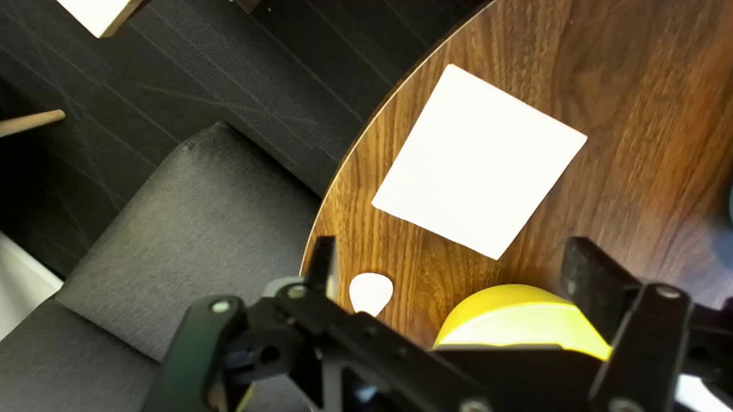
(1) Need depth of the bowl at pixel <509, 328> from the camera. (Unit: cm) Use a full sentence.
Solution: Measured from the camera, the bowl at pixel <509, 328> is 32.8cm away.
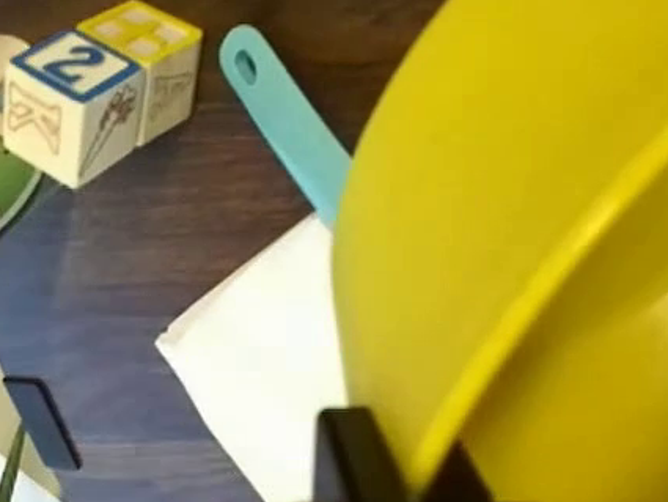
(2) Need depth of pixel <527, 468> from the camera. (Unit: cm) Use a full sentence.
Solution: Measured from the camera, pixel <527, 468> is 23.2cm away.
